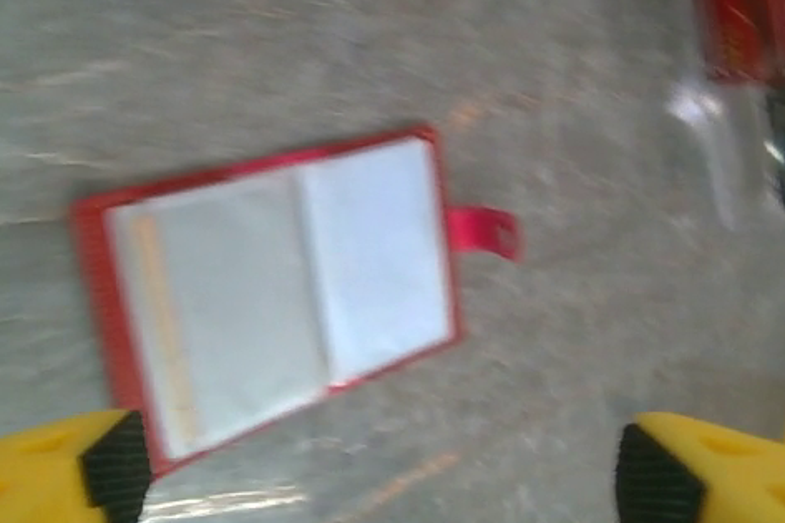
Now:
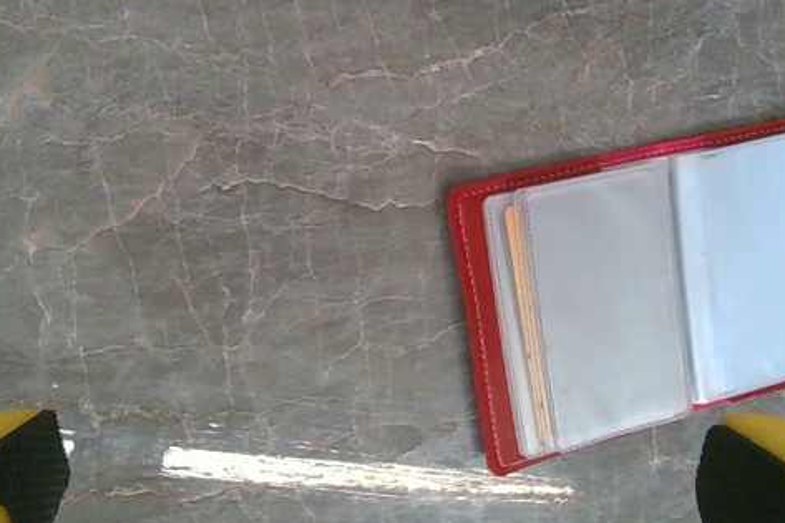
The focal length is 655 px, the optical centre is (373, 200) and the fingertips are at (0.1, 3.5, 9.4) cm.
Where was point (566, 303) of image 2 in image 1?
[203, 305]
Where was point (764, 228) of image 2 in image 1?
[379, 227]
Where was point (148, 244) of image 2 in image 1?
out of view
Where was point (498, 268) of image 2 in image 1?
[132, 278]
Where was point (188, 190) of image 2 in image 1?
out of view
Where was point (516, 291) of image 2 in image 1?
[154, 300]
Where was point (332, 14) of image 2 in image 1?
out of view
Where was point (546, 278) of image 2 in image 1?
[184, 285]
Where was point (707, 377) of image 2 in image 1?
[339, 362]
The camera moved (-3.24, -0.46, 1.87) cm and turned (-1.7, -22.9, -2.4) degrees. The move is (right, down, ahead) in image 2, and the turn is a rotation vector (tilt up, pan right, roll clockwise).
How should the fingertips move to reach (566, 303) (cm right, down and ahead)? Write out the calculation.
In image 1: (203, 305)
Lens distortion: small
Without the rotation = (203, 305) rotated by (1.7, 22.9, 2.4) degrees = (465, 281)
Disparity in x = 465 − 566 = -101 px
Pixels from centre = 465 − 373 = 92 px
Depth = (focal length × move right − pixels from centre × move ahead) ÷ disparity = (655 × (-3.24) − 92 × 1.87) ÷ (-101) = (-2122.2 − 172.04) ÷ (-101) = -2294.24 ÷ (-101) = 22.7 cm
Right of the camera = (x − centre x) × depth ÷ focal length = (566 − 373) × 22.7 ÷ 655 = 6.7 cm
Down from the camera = (y − centre y) × depth ÷ focal length = (303 − 200) × 22.7 ÷ 655 = 3.6 cm
Offset = (right, down, depth) − fingertips = (6.7, 3.6, 22.7) − (0.1, 3.5, 9.4) = (6.6, 0.1, 13.3) cm
Would the fingertips close on that exact spot? no
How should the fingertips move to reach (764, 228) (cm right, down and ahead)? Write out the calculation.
In image 1: (379, 227)
Lens distortion: small
Without the rotation = (379, 227) rotated by (1.7, 22.9, 2.4) degrees = (656, 215)
Disparity in x = 656 − 764 = -108 px
Pixels from centre = 656 − 373 = 283 px
Depth = (focal length × move right − pixels from centre × move ahead) ÷ disparity = (655 × (-3.24) − 283 × 1.87) ÷ (-108) = (-2122.2 − 529.21) ÷ (-108) = -2651.41 ÷ (-108) = 24.6 cm
Right of the camera ≈ 14.9 cm
Down from the camera ≈ 1.0 cm
Offset = (right, down, depth) − fingertips = (14.9, 1.0, 24.6) − (0.1, 3.5, 9.4) = (14.8, -2.5, 15.2) cm
Would the fingertips close on that exact spot? no
